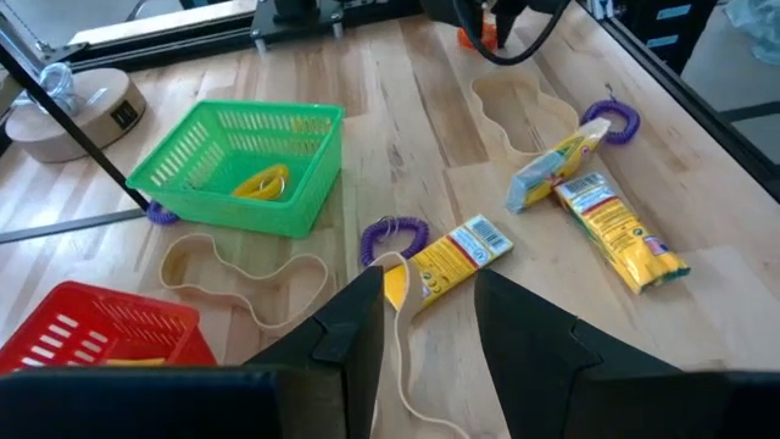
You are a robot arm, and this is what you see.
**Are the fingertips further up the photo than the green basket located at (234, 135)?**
No.

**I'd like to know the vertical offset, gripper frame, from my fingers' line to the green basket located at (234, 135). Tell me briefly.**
Estimate: 0.4 centimetres up.

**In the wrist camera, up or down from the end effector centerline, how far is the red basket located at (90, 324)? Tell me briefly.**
A correction of 10.1 centimetres down.

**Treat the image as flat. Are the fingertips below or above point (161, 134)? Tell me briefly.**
In the image, the fingertips are below point (161, 134).

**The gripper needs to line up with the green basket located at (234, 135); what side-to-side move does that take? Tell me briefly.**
16.7 centimetres left or so.

